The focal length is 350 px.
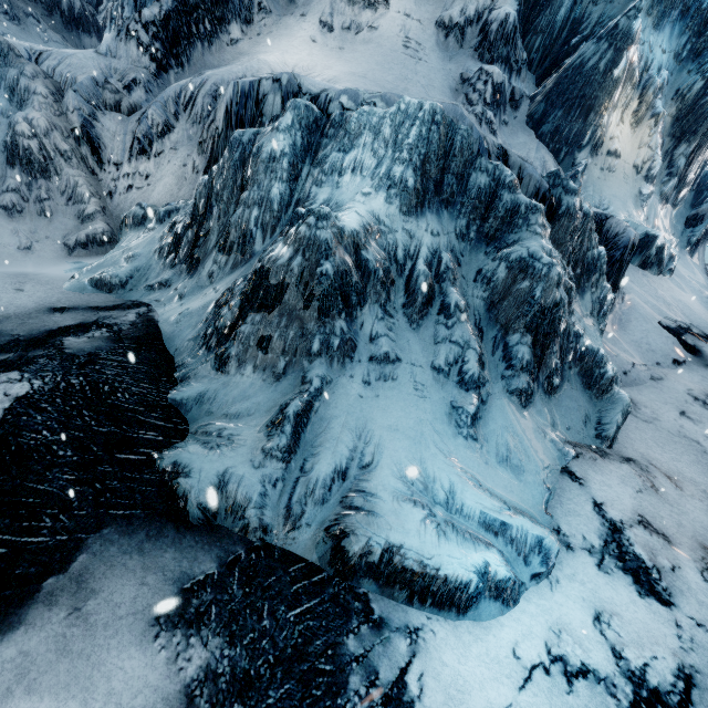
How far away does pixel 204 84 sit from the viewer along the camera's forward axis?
11.0m

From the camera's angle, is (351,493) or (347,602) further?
(351,493)

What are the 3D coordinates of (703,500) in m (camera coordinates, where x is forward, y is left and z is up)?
(6.81, -6.72, -2.82)

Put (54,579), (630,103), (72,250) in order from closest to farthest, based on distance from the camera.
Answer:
(54,579) < (72,250) < (630,103)

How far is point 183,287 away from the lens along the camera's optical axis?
824cm

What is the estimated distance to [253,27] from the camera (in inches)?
560

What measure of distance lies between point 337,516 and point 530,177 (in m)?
8.50

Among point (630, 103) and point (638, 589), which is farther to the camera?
point (630, 103)

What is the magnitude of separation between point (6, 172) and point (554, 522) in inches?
602

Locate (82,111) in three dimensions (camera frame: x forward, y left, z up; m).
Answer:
(10.15, 7.79, 6.96)

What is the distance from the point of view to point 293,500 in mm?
4793

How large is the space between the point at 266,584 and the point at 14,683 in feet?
7.15

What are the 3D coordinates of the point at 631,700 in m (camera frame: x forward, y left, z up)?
(4.10, -3.21, -4.02)

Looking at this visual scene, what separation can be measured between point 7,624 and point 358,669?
3386mm

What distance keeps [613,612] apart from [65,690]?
20.4 feet

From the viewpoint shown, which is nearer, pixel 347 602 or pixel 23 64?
pixel 347 602

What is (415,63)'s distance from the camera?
14766 mm

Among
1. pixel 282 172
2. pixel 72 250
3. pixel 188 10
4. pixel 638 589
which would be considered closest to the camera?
pixel 638 589

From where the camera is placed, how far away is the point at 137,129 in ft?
33.6

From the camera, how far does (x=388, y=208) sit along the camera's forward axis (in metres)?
7.19

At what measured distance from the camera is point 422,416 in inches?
234

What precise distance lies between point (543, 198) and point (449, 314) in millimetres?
4399

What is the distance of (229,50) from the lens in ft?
43.7
